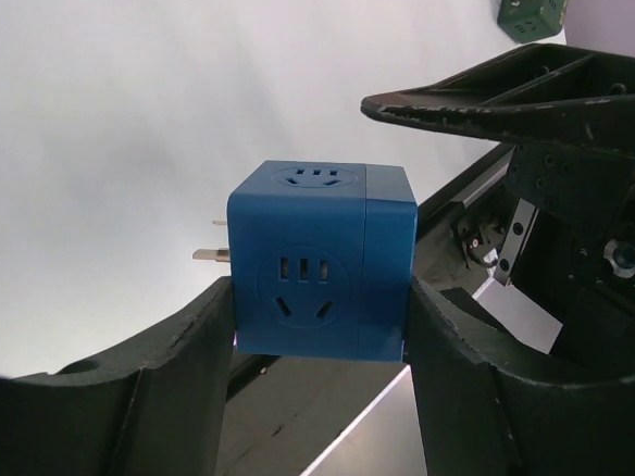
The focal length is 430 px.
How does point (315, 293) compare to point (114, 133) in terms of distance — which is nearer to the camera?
point (315, 293)

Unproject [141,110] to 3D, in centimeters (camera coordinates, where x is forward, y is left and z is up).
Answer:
(29.3, 12.1, 8.8)

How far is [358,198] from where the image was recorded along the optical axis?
0.126 metres

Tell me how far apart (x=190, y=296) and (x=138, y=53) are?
0.176m

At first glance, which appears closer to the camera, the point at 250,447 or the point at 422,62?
the point at 250,447

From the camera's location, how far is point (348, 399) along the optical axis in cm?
43.9

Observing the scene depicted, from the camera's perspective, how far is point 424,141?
1.529 feet

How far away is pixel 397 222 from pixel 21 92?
0.251 metres

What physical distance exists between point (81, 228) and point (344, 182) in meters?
0.214

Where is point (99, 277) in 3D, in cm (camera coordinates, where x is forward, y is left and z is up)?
(28.9, 14.7, -2.6)

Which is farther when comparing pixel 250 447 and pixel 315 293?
pixel 250 447

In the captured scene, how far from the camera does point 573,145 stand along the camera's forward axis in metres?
0.113

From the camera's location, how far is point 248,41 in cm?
33.2

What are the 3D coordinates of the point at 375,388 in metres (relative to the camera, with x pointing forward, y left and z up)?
(0.460, -0.063, -0.161)

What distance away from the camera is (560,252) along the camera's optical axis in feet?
0.577

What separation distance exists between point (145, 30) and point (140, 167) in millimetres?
92

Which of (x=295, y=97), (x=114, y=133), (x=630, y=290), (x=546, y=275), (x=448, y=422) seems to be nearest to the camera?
(x=448, y=422)

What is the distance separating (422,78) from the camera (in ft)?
1.486

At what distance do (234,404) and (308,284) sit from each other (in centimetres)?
27.0

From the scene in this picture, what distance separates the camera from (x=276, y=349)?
0.140 m

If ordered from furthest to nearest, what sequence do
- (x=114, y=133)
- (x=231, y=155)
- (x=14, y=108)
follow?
(x=231, y=155) > (x=114, y=133) > (x=14, y=108)

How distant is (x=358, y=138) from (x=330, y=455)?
31.8 cm

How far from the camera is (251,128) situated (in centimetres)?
34.3
